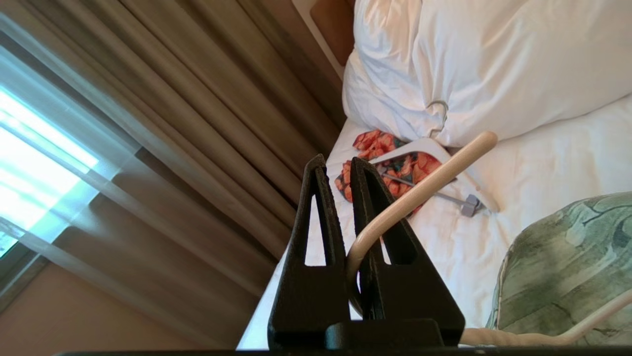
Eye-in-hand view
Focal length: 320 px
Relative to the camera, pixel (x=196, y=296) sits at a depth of 1.5 m.
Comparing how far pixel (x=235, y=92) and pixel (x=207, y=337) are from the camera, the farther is pixel (x=235, y=92).
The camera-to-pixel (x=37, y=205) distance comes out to 1.2 m.
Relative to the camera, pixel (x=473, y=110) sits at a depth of 0.7 m.
